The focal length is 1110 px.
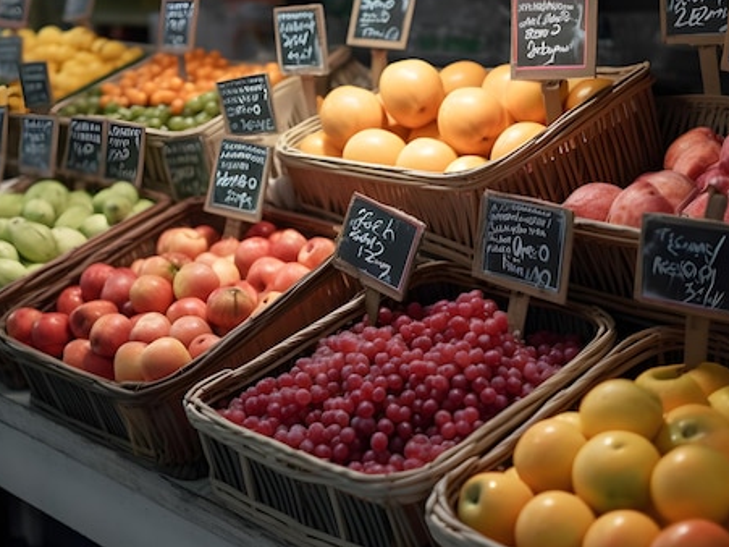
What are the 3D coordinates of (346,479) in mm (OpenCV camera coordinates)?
(-22, 257, 1389)

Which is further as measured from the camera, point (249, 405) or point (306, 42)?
point (306, 42)

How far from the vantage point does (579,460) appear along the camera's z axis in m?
1.27

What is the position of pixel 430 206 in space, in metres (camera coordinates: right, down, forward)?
(0.11, -0.12, 1.92)

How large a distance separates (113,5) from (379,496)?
15.1 ft

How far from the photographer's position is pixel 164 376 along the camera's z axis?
1837 millimetres

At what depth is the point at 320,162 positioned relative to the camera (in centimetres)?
207

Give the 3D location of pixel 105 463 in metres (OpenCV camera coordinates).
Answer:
(-0.44, 0.32, 1.87)

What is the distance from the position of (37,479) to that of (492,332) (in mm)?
936

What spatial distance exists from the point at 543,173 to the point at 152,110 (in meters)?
1.21

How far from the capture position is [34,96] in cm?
286

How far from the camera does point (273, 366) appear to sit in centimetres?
174

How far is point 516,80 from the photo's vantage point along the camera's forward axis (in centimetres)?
192

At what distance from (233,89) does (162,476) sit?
2.93ft

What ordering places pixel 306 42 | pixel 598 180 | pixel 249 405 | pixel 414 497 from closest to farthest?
pixel 414 497 → pixel 249 405 → pixel 598 180 → pixel 306 42

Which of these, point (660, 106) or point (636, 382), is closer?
point (636, 382)

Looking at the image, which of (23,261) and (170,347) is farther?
(23,261)

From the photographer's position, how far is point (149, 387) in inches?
68.4

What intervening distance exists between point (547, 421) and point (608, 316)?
380 mm

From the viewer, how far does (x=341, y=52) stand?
110 inches

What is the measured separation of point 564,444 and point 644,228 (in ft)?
1.08

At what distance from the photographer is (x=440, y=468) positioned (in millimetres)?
1367

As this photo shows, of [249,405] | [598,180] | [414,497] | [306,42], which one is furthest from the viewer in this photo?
[306,42]
